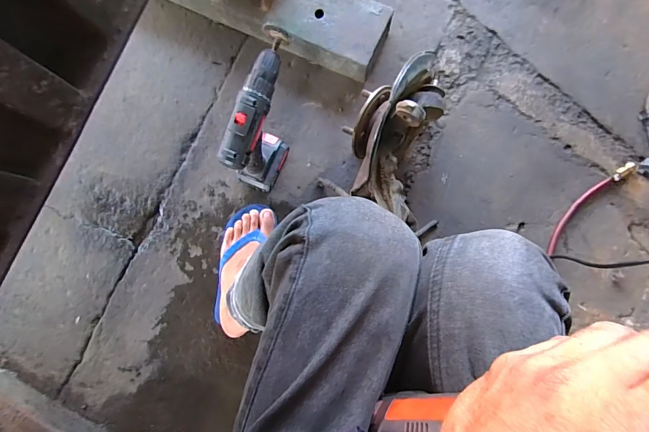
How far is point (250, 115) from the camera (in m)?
0.59
